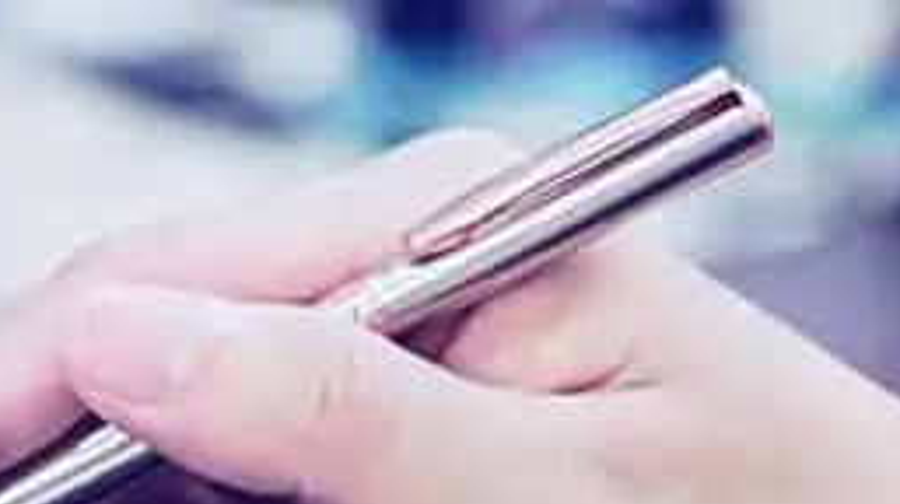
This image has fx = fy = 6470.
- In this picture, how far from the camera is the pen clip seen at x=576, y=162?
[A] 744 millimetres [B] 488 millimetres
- [A]
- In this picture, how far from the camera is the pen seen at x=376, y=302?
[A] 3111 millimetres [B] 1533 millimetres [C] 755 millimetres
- [C]
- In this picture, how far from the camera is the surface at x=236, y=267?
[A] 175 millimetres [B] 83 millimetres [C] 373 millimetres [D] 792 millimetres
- [D]
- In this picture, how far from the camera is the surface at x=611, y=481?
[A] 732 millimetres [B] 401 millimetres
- [A]
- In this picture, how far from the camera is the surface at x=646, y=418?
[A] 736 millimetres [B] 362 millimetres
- [A]
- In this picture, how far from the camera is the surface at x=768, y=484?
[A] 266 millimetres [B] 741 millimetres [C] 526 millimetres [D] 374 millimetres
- [B]
